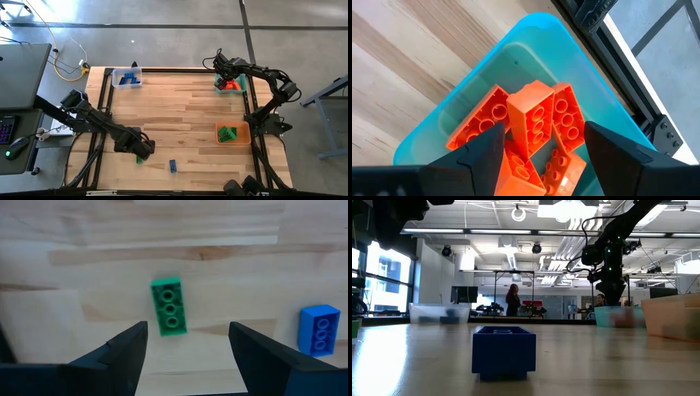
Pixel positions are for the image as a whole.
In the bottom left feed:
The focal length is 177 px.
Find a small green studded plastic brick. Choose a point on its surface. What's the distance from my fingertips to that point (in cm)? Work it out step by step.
Where the fingertips would meet: at (191, 330), depth ≈ 11.0 cm
Small green studded plastic brick: at (169, 313), depth ≈ 20.3 cm
Ahead = object depth - fingertip depth = 20.3 - 11.0 = 9.3 cm
Right of the fingertips ≈ -1.7 cm
Down from the fingertips ≈ -0.3 cm
Straight-line distance = sqrt(ahead^2 + right^2 + down^2) = sqrt(9.3^2 + (-1.7)^2 + (-0.3)^2) = 9.5 cm
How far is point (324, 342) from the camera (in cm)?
21.8
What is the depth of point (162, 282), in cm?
19.2
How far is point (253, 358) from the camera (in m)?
0.080
